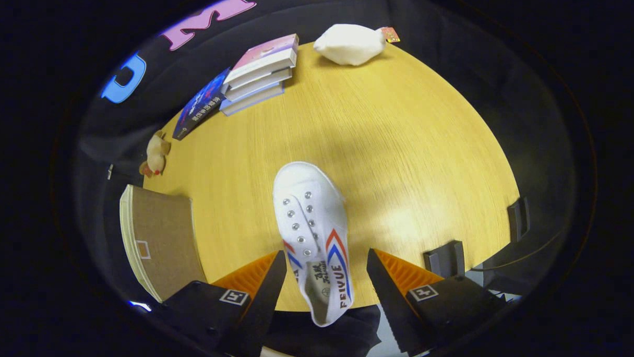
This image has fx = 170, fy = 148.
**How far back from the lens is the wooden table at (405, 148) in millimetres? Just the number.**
222

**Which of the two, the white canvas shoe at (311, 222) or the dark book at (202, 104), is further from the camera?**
dark book

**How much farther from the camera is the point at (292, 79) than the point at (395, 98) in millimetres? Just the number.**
95

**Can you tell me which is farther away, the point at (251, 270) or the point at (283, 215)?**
point at (283, 215)

